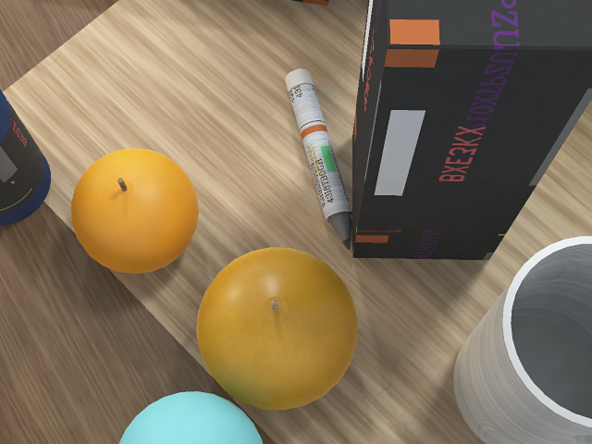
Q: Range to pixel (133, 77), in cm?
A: 49.3 cm
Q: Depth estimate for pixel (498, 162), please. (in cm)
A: 34.0 cm
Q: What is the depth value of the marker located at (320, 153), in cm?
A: 46.0 cm
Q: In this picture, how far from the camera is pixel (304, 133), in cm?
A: 46.7 cm
